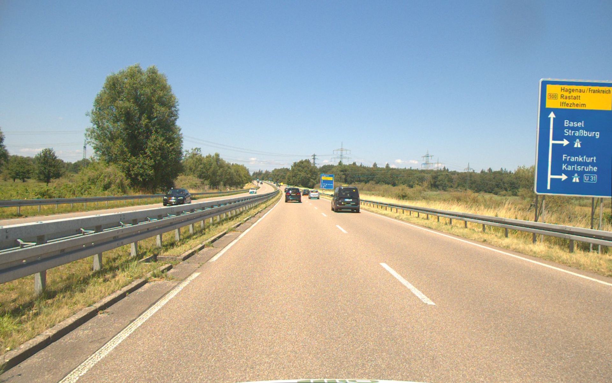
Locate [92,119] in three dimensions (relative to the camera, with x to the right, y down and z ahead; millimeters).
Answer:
(-24236, -7298, 57220)

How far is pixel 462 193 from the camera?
6333 centimetres

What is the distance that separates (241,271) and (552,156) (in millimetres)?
11532

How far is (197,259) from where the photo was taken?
440 inches

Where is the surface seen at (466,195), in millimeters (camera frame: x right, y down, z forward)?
(18950, 781, 62767)

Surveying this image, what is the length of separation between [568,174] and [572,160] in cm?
45

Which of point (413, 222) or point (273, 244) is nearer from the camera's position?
point (273, 244)

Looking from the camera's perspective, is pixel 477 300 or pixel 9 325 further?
pixel 477 300

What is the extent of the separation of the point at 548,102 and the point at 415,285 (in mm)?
10767

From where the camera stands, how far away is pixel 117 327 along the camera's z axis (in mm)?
5633

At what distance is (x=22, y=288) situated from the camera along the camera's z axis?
7.13 m

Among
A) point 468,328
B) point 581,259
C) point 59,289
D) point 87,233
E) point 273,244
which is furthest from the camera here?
point 273,244

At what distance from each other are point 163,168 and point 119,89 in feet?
33.6

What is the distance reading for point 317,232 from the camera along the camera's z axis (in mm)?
18392

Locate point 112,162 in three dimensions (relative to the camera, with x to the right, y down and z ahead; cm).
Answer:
(-2202, -271, 5694)

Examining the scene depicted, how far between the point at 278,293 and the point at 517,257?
7.39 m

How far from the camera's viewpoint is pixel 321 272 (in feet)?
31.9

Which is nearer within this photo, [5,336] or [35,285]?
[5,336]

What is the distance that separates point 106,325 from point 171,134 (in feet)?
187

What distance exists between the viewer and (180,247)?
12506 mm

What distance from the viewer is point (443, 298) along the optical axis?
7.42 meters

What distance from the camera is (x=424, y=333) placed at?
5549 millimetres

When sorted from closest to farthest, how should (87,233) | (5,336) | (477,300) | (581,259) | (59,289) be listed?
(5,336), (59,289), (477,300), (87,233), (581,259)
